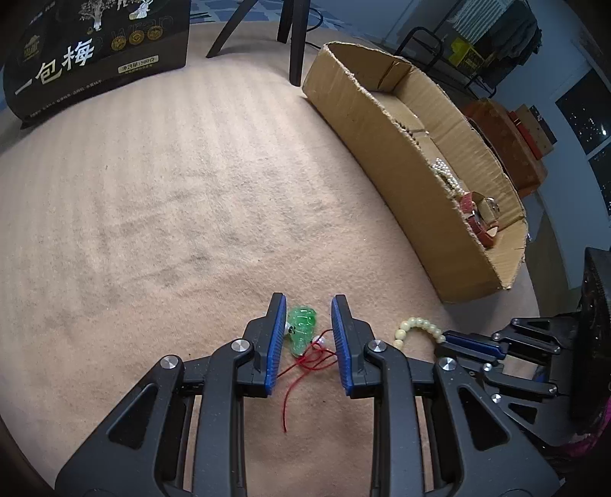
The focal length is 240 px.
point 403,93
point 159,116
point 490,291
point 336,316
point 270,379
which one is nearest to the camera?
point 270,379

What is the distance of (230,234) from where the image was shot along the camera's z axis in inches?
5.53

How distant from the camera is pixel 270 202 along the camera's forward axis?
157 mm

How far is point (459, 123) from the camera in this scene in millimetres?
226

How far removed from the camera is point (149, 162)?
0.137 m

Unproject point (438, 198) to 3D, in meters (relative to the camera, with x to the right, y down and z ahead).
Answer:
(0.087, -0.028, 0.135)

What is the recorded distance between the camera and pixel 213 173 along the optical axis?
15.1 cm

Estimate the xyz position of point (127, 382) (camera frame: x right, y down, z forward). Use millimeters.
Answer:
(-103, 81, 86)

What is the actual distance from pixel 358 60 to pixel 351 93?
4.01 inches

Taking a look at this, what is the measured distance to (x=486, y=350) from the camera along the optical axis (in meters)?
0.128

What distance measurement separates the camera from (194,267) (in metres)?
0.126

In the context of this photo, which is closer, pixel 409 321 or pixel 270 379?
pixel 270 379

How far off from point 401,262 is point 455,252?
0.151 ft

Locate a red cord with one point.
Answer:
[312,360]

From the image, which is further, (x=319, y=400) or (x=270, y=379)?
(x=319, y=400)

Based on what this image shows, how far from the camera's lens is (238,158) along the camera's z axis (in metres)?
0.162

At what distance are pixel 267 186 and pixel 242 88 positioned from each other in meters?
0.126

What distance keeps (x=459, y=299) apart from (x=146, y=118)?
0.304m
